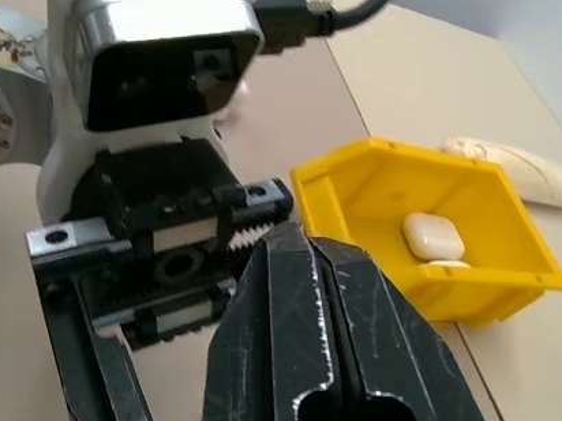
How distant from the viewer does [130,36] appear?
0.107m

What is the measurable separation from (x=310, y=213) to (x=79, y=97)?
254 millimetres

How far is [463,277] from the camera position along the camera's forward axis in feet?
1.098

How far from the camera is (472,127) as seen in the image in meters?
0.624

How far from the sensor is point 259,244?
85 millimetres

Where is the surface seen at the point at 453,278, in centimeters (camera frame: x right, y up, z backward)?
(10.5, -4.1, -33.1)

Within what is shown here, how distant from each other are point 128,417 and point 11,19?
168 millimetres

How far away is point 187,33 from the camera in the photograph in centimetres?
11.3

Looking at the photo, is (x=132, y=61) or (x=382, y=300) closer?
(x=382, y=300)

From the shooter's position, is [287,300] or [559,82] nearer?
[287,300]

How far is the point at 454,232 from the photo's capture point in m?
0.448

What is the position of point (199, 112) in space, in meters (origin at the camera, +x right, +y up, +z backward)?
(-0.022, 0.027, -0.149)

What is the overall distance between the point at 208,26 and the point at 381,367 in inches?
3.26

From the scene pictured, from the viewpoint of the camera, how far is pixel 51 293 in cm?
13.9

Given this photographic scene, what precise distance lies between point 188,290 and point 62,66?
6.9cm

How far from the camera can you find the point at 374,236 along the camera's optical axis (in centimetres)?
42.9

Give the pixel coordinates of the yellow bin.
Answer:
(353,192)

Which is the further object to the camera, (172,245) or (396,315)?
(172,245)
